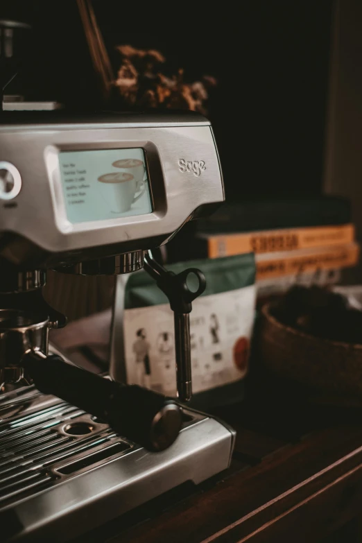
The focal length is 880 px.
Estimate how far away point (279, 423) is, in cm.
94.2
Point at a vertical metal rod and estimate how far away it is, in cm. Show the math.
Location: (183, 356)
Endpoints: (181, 313), (184, 401)
Size in the image = √((184 − 181)² + (401 − 313)²) = 88 px
True size ≈ 7.9 cm
Depth = focal length × true size ÷ size in the image = 880 × 7.9 ÷ 88 = 79.0 cm
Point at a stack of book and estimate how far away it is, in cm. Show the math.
Location: (282, 240)
Endpoints: (175, 240), (357, 244)
Size in the image = √((357 − 175)² + (244 − 240)²) = 182 px
True size ≈ 25.3 cm
Depth = focal length × true size ÷ size in the image = 880 × 25.3 ÷ 182 = 122.3 cm
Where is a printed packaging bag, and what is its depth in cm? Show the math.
Location: (207, 331)
Endpoints: (132, 383), (254, 277)
Size in the image = √((254 − 132)² + (383 − 277)²) = 162 px
True size ≈ 17.7 cm
Depth = focal length × true size ÷ size in the image = 880 × 17.7 ÷ 162 = 96.1 cm
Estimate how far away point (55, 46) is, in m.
1.105
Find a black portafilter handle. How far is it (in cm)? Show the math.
Location: (109, 401)
Endpoints: (23, 360), (178, 433)
Size in the image = √((178 − 23)² + (433 − 360)²) = 171 px
True size ≈ 13.0 cm
Depth = focal length × true size ÷ size in the image = 880 × 13.0 ÷ 171 = 66.9 cm
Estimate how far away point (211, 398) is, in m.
0.975
